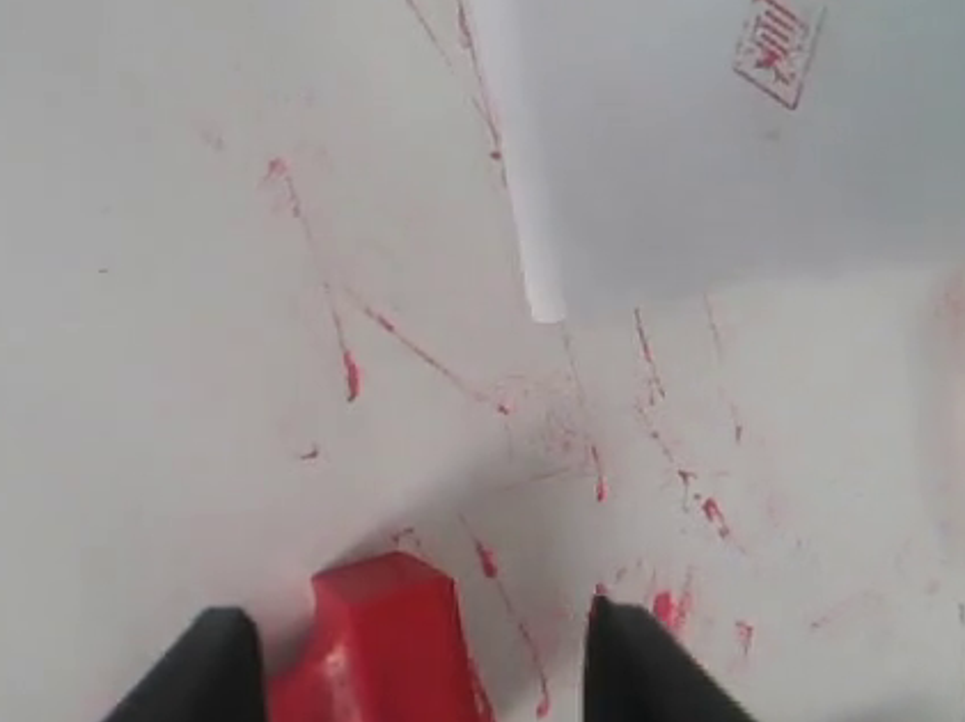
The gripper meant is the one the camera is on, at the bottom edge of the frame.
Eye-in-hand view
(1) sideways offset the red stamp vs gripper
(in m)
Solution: 0.074 to the right
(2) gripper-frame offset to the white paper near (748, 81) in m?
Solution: 0.065 to the right; 0.050 up; 0.129 forward
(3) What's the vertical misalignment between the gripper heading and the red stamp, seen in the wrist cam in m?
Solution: 0.064 up
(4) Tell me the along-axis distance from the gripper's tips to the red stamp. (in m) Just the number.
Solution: 0.138
